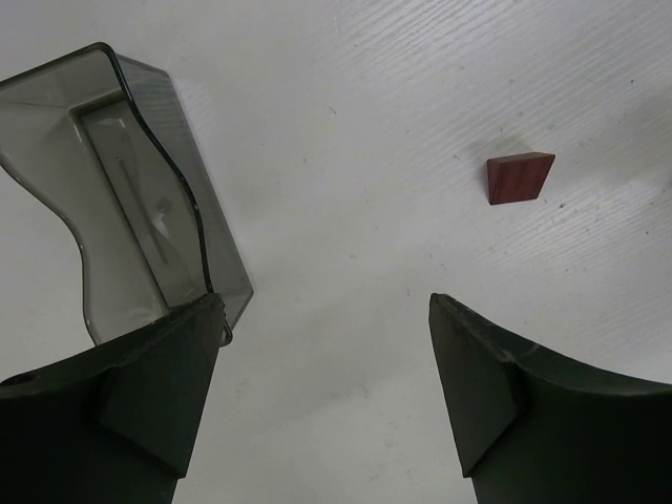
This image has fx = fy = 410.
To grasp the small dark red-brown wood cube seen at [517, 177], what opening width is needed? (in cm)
3.2cm.
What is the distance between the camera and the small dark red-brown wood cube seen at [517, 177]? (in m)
0.234m.
